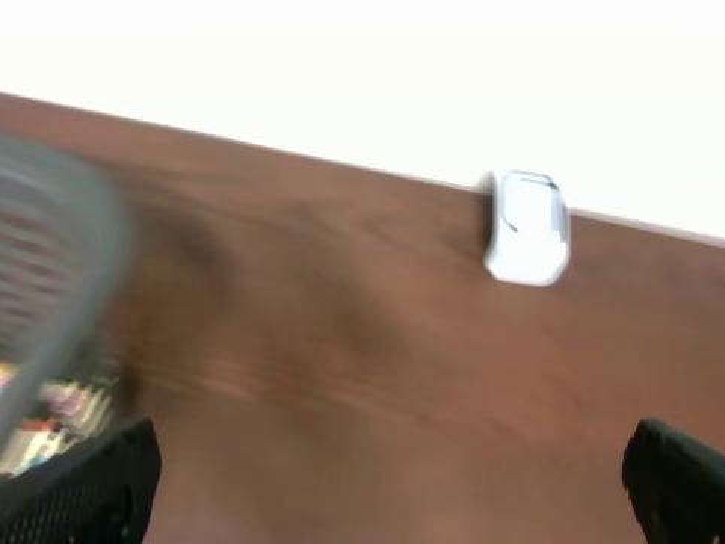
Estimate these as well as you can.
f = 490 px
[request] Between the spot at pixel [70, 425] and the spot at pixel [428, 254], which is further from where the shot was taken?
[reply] spot at pixel [428, 254]
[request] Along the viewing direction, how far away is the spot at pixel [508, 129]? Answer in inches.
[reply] 24.4
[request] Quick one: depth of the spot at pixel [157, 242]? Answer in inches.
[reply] 22.5
